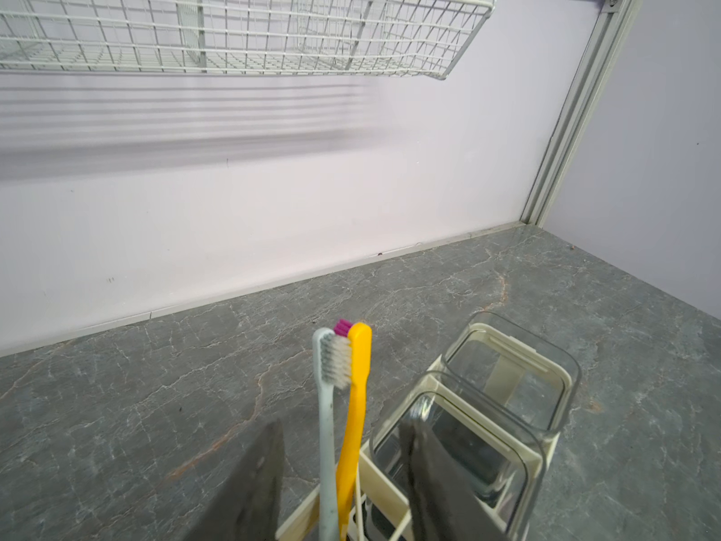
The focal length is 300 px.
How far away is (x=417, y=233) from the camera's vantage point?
0.58 meters

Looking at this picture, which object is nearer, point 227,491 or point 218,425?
point 227,491

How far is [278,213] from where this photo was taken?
16.62 inches

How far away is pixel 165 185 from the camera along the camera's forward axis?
336mm

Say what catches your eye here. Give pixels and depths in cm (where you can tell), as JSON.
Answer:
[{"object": "pale blue toothbrush", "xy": [326, 422]}, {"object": "yellow toothbrush", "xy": [355, 407], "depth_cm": 13.6}, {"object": "clear cup", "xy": [487, 422]}]

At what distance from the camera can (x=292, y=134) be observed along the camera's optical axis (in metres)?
0.38

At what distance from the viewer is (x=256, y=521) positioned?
71 mm

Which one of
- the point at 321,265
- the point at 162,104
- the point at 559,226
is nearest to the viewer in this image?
the point at 162,104

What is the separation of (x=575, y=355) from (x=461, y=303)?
0.14m

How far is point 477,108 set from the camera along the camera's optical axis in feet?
1.67

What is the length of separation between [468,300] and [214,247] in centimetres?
36.2

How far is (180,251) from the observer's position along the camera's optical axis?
14.84 inches

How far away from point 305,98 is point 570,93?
52.1 centimetres

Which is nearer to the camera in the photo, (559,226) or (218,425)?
(218,425)

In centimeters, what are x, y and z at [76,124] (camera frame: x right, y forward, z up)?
(-27.8, 27.4, 13.4)

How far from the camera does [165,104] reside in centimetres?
30.3

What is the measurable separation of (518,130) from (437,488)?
2.123 ft

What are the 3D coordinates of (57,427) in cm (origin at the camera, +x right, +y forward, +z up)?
(-27.0, 25.1, -13.0)
